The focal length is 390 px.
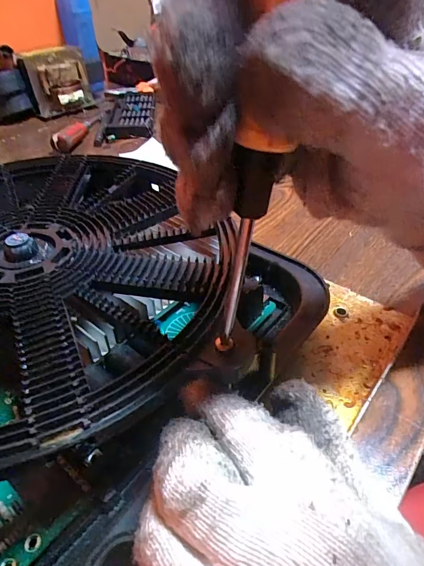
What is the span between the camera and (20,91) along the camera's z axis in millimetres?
551

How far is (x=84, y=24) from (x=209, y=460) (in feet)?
2.297

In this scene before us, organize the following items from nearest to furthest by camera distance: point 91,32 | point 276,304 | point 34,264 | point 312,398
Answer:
point 312,398, point 34,264, point 276,304, point 91,32

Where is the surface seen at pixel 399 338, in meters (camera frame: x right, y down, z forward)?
(0.122, 0.036, 0.251)

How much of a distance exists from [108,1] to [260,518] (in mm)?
877

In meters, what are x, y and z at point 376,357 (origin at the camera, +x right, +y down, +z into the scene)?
(0.102, 0.047, 0.240)

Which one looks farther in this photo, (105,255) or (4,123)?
(4,123)

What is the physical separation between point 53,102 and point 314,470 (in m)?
0.612

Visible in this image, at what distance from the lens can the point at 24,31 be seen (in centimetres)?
69.4

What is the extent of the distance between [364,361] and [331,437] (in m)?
0.095

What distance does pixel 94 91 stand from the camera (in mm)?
616

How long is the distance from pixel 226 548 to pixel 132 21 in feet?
2.999

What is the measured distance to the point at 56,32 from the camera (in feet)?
2.254

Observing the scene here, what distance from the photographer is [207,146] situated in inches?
3.95

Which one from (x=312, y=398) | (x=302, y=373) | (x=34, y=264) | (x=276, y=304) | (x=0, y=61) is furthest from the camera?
(x=0, y=61)

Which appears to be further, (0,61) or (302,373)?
(0,61)

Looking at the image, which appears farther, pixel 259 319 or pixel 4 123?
pixel 4 123

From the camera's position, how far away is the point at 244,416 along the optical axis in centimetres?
14.4

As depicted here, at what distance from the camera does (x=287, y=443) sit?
0.133 meters

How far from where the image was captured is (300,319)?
235 millimetres

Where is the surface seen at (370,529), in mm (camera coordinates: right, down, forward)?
(46, 72, 113)

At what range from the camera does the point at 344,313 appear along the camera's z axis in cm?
26.5
